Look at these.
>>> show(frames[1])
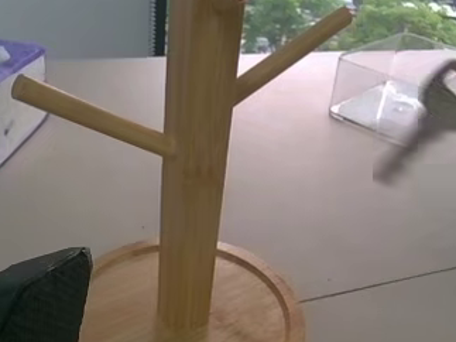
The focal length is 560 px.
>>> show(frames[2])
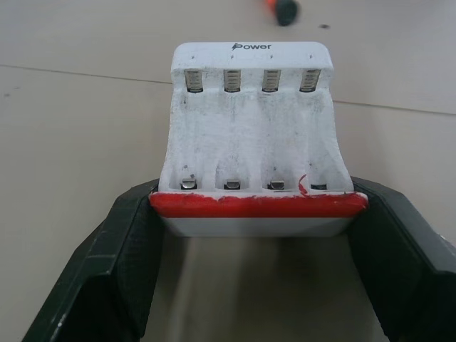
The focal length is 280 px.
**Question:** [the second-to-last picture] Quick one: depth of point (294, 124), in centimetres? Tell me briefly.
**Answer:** The camera sees point (294, 124) at a depth of 51.6 cm.

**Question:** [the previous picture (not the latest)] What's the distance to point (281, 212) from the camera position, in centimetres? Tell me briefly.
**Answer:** The depth of point (281, 212) is 38.7 cm.

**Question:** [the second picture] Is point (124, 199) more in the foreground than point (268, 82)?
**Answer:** Yep

